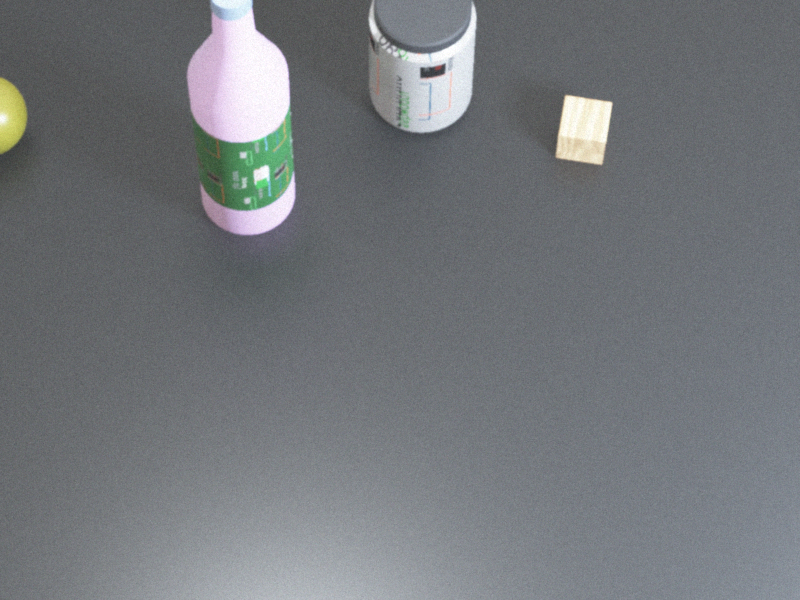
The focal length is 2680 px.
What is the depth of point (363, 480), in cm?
207.5
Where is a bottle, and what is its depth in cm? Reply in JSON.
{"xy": [241, 123], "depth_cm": 201.2}
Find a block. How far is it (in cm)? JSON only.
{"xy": [583, 129], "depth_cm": 217.3}
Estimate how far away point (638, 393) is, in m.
2.11
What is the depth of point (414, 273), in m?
2.16
